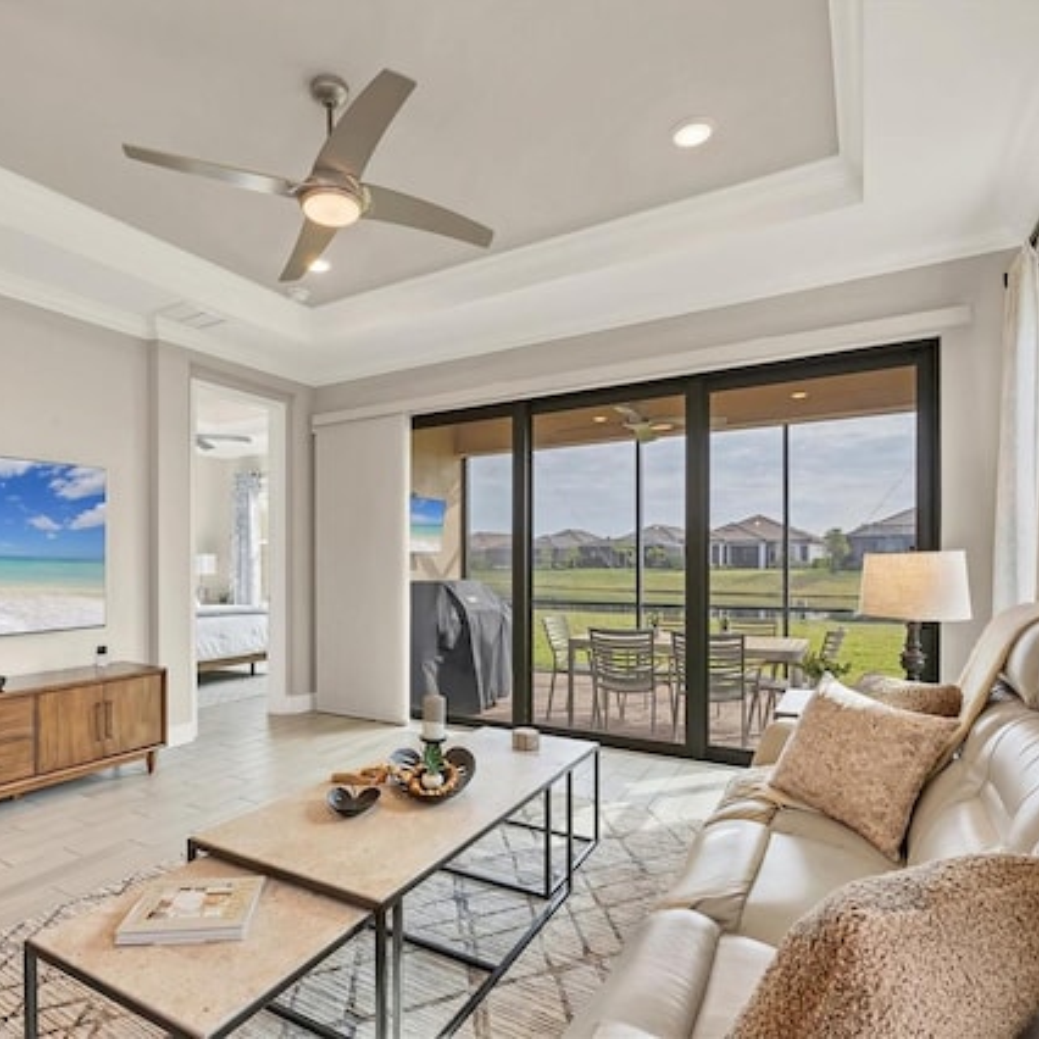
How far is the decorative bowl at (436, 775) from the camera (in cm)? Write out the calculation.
Endpoints: (388, 776), (476, 771)
Real size: about 29.3 cm
Size in the image = sqrt((476 - 388)^2 + (776 - 771)^2) = 88 px
Focal length: about 700 px
Distance = focal length * real size / size in the image = 700 * 29.3 / 88 = 233.1 cm
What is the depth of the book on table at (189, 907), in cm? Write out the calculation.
Endpoints: (126, 913), (256, 908)
Real size: about 28.2 cm
Size in the image = sqrt((256 - 126)^2 + (913 - 908)^2) = 130 px
Distance = focal length * real size / size in the image = 700 * 28.2 / 130 = 151.8 cm
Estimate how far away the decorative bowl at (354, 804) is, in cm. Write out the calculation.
Endpoints: (326, 799), (379, 799)
Real size: about 15.9 cm
Size in the image = 379 - 326 = 53 px
Distance = focal length * real size / size in the image = 700 * 15.9 / 53 = 210.0 cm
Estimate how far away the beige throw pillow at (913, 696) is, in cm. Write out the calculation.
Endpoints: (851, 687), (962, 702)
Real size: about 36.0 cm
Size in the image = sqrt((962 - 851)^2 + (702 - 687)^2) = 112 px
Distance = focal length * real size / size in the image = 700 * 36.0 / 112 = 225.0 cm
